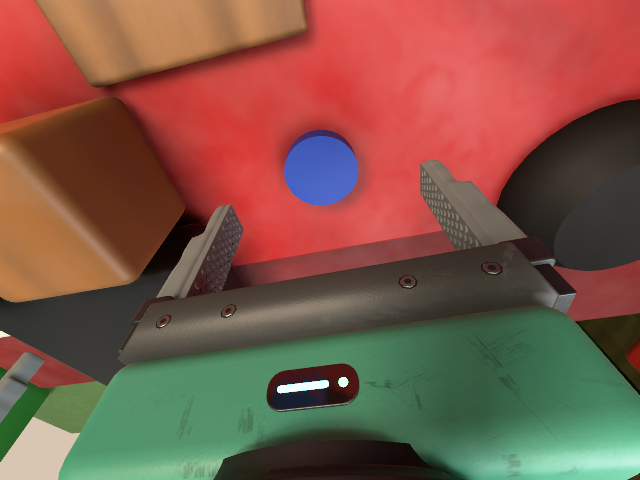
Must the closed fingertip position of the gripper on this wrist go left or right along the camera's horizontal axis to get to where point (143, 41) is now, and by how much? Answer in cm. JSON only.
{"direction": "left", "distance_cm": 10.2}

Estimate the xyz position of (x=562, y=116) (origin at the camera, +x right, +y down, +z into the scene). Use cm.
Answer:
(16.9, -8.6, 19.0)

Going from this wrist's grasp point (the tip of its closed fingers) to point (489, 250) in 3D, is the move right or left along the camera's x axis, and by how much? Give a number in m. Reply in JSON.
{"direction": "right", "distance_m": 0.043}

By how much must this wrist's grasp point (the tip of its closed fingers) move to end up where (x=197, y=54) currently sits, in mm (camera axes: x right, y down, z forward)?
(-74, -83, -5)

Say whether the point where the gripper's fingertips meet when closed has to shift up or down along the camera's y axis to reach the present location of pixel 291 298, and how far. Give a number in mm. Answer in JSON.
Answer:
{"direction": "down", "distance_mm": 41}

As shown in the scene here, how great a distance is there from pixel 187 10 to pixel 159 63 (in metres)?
0.034

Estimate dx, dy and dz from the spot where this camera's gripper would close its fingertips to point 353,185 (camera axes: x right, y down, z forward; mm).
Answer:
(22, -16, 42)

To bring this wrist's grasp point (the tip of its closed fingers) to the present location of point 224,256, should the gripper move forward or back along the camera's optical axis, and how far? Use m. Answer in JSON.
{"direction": "back", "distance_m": 0.019}

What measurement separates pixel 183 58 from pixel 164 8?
2.2cm

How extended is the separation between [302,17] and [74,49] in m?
0.132

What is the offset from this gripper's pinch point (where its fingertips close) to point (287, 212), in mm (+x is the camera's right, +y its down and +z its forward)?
(-31, 1, 73)

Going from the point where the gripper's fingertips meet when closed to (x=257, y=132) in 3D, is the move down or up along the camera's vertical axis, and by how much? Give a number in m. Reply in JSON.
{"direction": "up", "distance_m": 0.052}

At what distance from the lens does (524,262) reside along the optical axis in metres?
0.067

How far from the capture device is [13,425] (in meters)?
1.833

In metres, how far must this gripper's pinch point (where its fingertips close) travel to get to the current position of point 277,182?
0.070

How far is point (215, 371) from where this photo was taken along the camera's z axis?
0.063 metres

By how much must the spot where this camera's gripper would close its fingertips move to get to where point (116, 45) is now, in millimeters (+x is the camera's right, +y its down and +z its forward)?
(-118, -86, -8)

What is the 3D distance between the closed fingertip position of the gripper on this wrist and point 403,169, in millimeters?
85

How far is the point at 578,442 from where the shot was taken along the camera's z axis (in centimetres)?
4.1

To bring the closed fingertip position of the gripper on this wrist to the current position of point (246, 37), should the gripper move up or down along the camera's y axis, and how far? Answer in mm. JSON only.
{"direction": "up", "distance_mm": 89}
